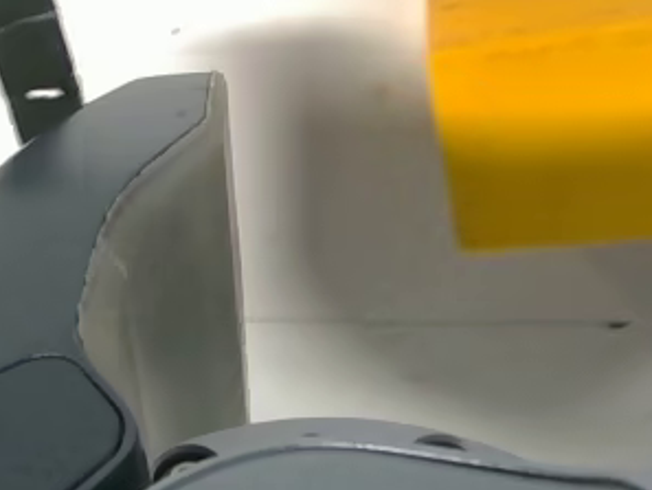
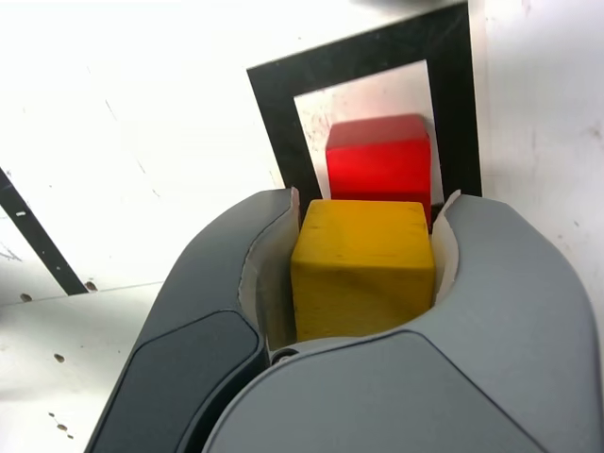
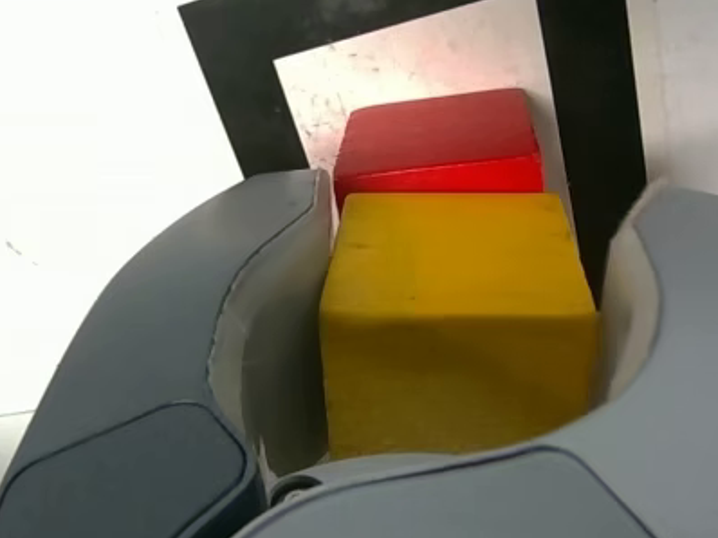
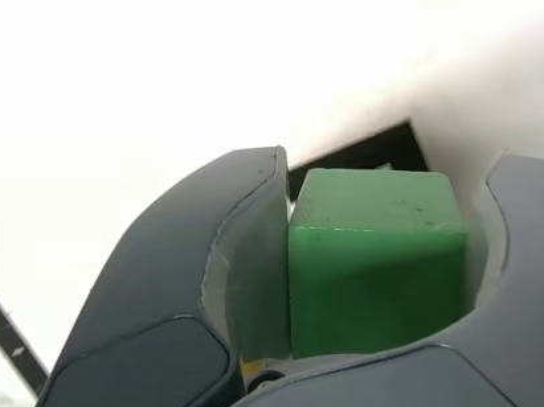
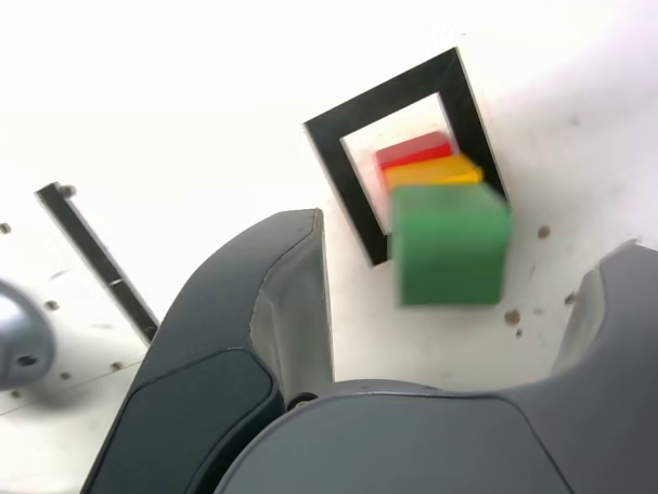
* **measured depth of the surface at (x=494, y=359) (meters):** 0.315
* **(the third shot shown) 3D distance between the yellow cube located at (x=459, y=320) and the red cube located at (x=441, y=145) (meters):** 0.050
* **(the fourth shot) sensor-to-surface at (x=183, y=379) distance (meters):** 0.066
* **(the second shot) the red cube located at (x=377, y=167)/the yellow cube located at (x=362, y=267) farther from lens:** red cube
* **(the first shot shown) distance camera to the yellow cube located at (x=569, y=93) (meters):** 0.136
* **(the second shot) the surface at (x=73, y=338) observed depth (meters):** 0.298
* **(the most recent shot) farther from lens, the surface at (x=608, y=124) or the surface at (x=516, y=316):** surface at (x=516, y=316)
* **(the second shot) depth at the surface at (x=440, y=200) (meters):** 0.189
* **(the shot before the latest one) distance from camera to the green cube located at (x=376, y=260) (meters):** 0.106
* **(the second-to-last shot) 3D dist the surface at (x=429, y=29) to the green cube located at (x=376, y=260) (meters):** 0.172
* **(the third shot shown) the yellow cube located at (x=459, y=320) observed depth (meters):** 0.105
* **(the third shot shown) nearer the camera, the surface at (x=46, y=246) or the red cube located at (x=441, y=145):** red cube located at (x=441, y=145)
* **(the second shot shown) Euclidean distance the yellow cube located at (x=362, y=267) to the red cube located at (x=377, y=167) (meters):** 0.054
